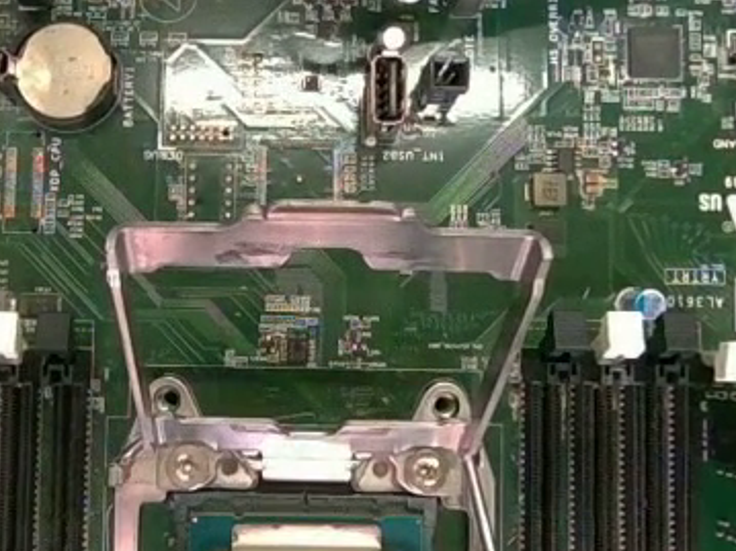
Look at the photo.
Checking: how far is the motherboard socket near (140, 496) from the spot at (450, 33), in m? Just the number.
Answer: 0.12
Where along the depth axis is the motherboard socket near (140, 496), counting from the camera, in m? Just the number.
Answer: 0.16
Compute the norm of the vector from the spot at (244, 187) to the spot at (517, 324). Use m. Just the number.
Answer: 0.06
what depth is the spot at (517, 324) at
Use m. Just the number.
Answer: 0.17
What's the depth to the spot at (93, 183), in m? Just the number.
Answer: 0.16
